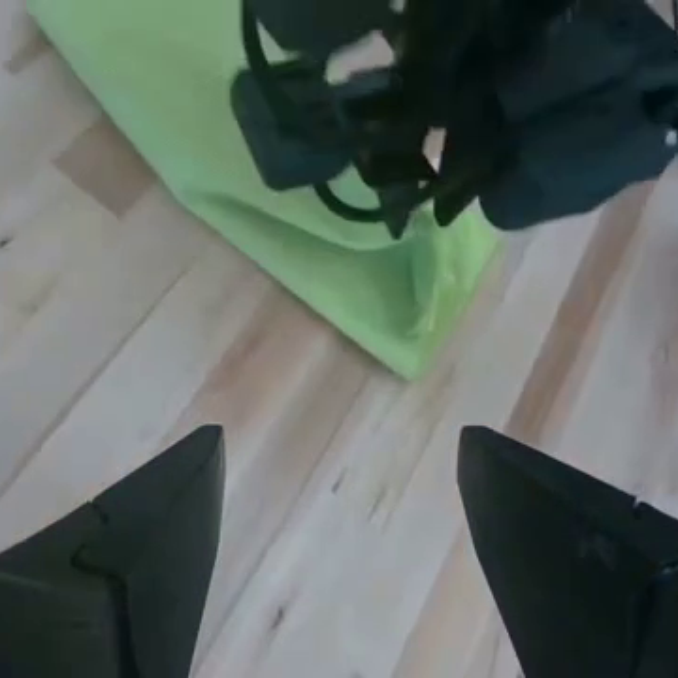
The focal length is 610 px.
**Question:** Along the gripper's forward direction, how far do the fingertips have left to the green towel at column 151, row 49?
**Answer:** I'd say 29.6 centimetres.

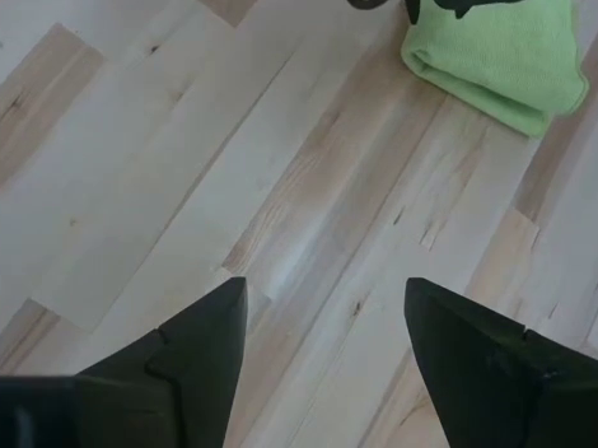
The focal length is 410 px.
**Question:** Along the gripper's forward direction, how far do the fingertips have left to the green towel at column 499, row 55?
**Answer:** I'd say 26.4 centimetres.

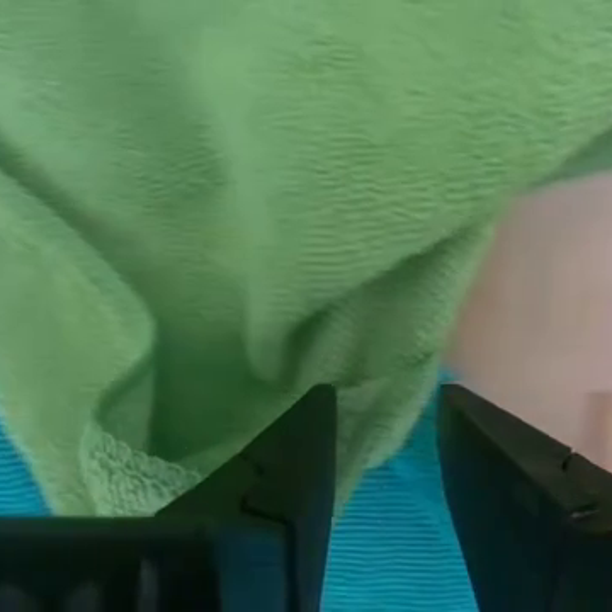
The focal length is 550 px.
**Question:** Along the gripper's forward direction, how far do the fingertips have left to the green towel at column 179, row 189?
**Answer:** I'd say 1.9 centimetres.

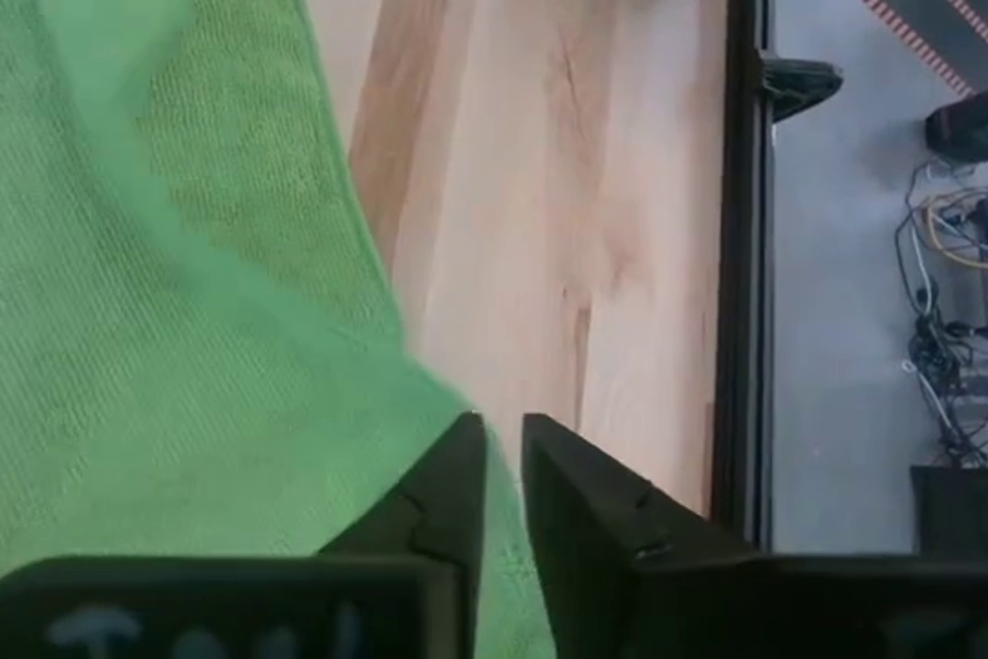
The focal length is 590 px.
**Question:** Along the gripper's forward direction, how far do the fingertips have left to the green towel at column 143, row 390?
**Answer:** I'd say 6.8 centimetres.

